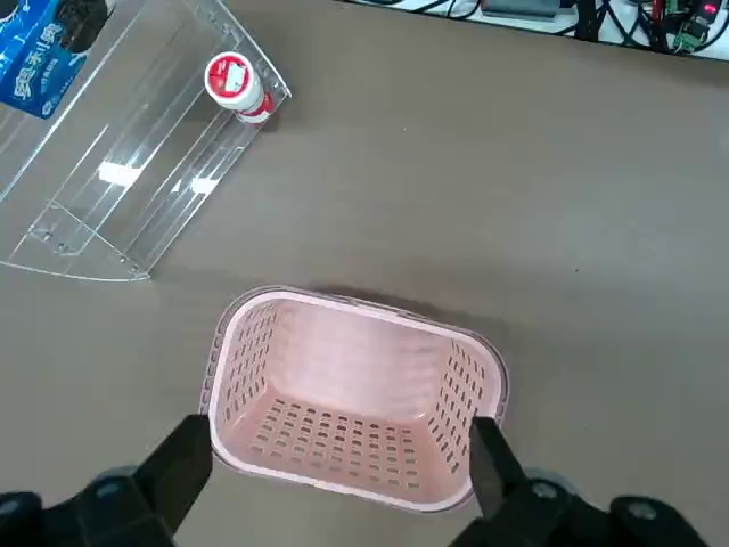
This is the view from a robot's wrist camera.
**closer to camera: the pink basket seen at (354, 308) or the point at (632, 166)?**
The pink basket seen at (354, 308)

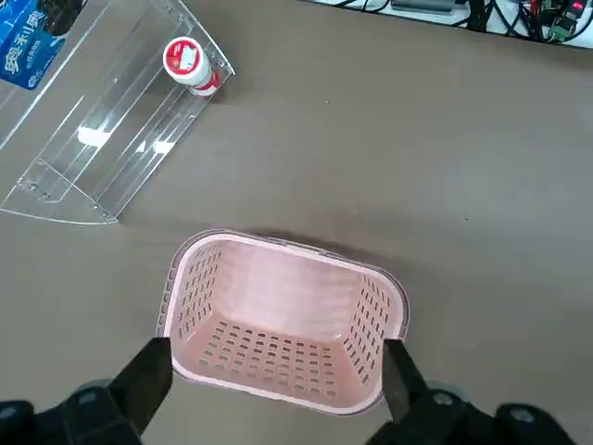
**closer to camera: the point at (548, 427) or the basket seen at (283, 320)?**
The point at (548, 427)

